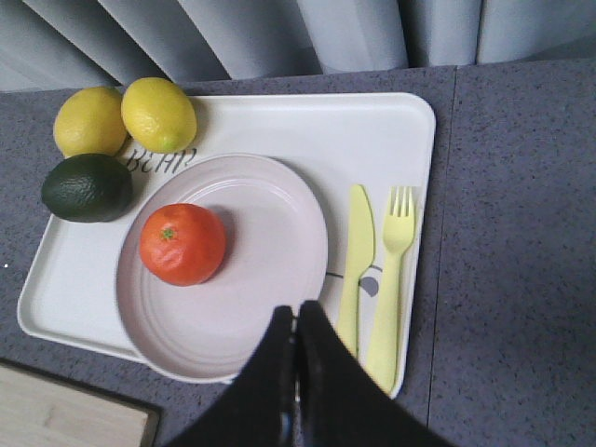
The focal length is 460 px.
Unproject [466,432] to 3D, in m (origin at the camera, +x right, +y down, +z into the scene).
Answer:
(0.114, 0.146, 0.308)

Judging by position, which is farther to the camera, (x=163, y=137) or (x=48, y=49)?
(x=48, y=49)

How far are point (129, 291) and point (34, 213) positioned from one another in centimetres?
18.5

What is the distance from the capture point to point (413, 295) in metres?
0.34

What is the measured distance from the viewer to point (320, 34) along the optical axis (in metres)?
0.43

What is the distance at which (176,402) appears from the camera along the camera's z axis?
1.241ft

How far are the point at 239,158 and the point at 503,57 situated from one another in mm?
249

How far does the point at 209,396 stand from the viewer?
371 mm

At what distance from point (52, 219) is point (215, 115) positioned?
0.20 meters

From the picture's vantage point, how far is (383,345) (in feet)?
1.10

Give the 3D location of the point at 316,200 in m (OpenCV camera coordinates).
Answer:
(0.017, -0.010, 0.374)

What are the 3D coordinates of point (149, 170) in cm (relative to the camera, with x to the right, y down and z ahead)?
(-15.1, -4.3, 47.8)

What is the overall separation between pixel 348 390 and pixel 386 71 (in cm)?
39.9

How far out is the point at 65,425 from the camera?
385 millimetres

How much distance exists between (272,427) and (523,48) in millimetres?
418

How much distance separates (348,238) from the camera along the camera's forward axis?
0.38 metres

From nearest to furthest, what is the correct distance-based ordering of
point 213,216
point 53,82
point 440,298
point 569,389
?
point 569,389 < point 440,298 < point 213,216 < point 53,82

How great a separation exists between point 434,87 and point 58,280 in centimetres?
40.6

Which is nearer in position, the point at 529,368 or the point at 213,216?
the point at 529,368

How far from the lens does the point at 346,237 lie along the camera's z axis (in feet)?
1.25

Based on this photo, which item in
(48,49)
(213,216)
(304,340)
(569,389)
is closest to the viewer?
(304,340)

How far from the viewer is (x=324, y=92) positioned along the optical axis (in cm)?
44.4

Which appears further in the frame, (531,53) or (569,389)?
(531,53)
